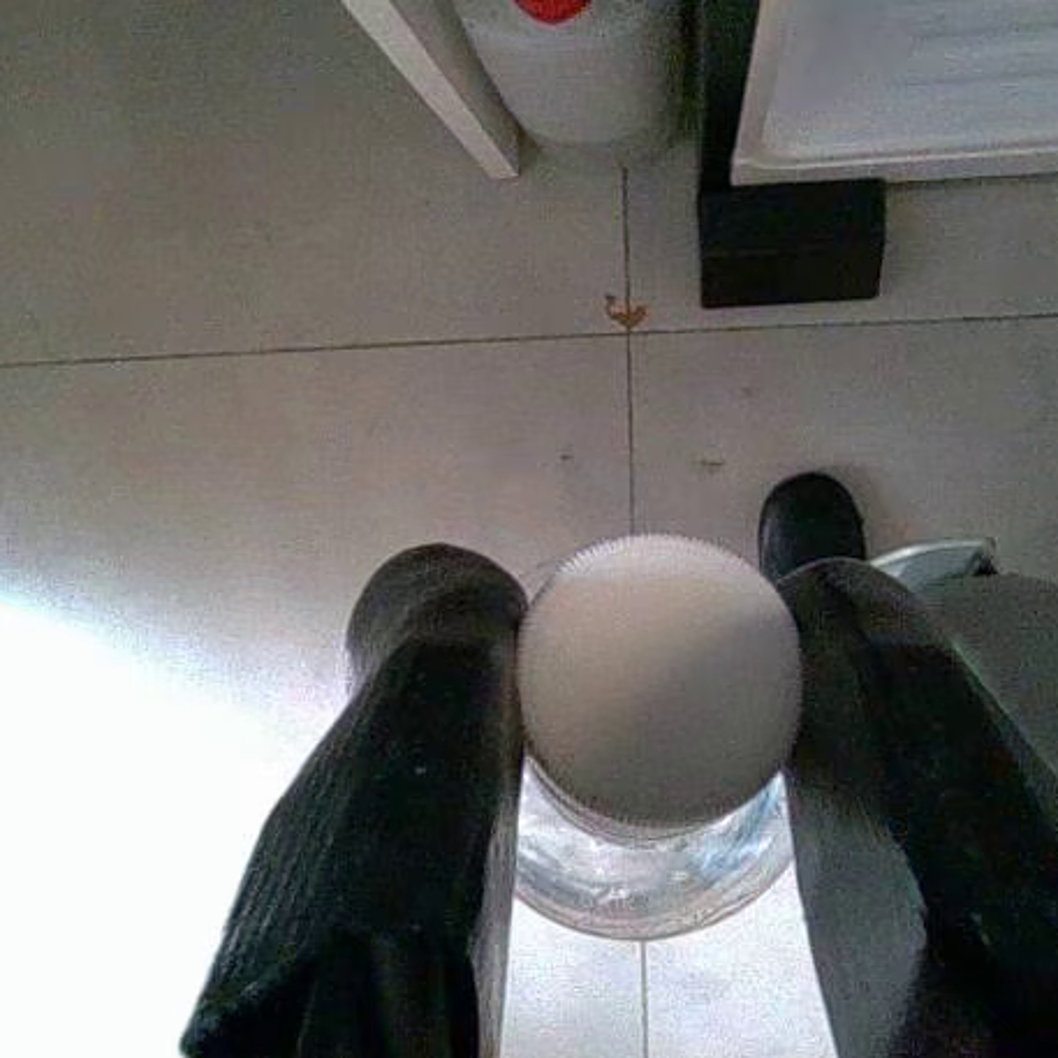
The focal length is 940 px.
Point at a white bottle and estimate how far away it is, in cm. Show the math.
Pixel: (586, 70)
Endpoints: (496, 83), (679, 83)
Apparent size = 679 − 496 = 183 px
True size ≈ 9.3 cm
Depth = focal length × true size ÷ apparent size = 940 × 9.3 ÷ 183 = 47.8 cm
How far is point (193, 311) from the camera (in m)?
0.657
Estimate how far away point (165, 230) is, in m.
0.650
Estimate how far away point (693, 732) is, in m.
0.083
